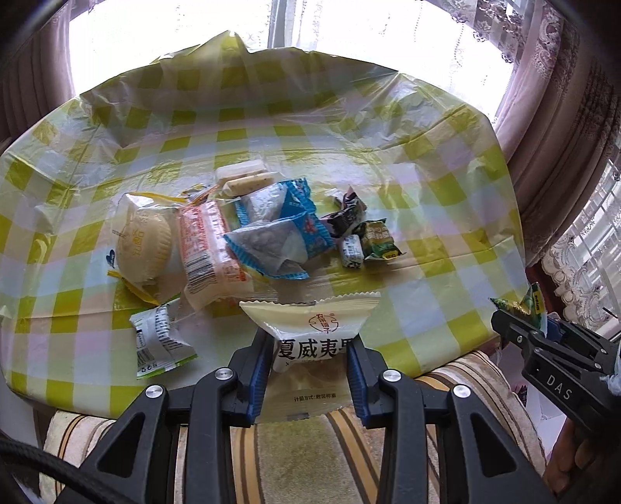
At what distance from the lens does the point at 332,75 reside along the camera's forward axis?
42.8cm

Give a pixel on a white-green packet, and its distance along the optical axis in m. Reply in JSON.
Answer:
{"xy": [156, 341], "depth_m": 0.151}

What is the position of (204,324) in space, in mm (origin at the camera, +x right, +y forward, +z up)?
(-89, 192, -49)

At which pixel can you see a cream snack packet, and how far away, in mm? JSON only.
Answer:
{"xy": [314, 330], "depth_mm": 100}

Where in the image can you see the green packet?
[532,300]

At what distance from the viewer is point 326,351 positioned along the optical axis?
3.87 inches

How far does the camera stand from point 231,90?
1.351 ft

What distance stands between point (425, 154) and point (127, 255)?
468 mm

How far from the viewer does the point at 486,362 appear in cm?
17.7

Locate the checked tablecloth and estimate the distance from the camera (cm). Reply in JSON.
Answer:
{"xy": [427, 193], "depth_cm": 33.6}

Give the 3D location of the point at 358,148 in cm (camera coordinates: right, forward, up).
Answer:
(9.7, 39.7, 22.2)

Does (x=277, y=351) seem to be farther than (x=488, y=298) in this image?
No

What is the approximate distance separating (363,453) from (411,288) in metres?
0.175

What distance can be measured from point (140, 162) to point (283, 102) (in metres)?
0.339

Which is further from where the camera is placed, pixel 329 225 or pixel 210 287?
pixel 329 225

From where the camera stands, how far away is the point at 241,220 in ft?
0.794

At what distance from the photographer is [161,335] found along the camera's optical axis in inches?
6.03

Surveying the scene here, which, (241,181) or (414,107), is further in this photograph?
(414,107)

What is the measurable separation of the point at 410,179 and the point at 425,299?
0.221 metres

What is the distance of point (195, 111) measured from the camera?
0.421 meters

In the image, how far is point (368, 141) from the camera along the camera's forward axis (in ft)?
1.331
